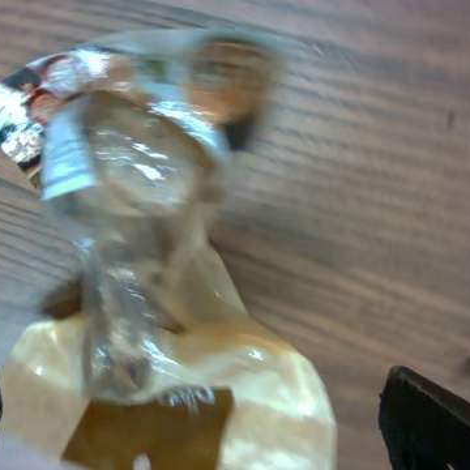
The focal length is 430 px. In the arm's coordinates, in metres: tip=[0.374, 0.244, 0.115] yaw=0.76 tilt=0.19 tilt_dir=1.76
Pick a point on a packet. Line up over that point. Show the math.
Packet: pixel (112, 397)
Going straight down, the gripper lands at: (169, 269)
Error right in the image: about -0.025 m
Error up in the image: about -0.057 m
Image right, in the arm's axes = (cos(yaw), sin(yaw)) = (cos(0.76), sin(0.76)) = (0.725, 0.689)
Image up, in the arm's axes = (-sin(yaw), cos(yaw)) = (-0.689, 0.725)
Move = error right * image right + error up * image up = -0.025 * (0.725, 0.689) + (-0.057) * (-0.689, 0.725) = (0.021, -0.059) m
New position = tip + move = (0.374, 0.244) + (0.021, -0.059) = (0.395, 0.185) m
Distance to move = sqrt(0.021^2 + (-0.059)^2) = 0.063 m
Lined up before moving (within 0.02 m)? 0.063 >= 0.02, so no
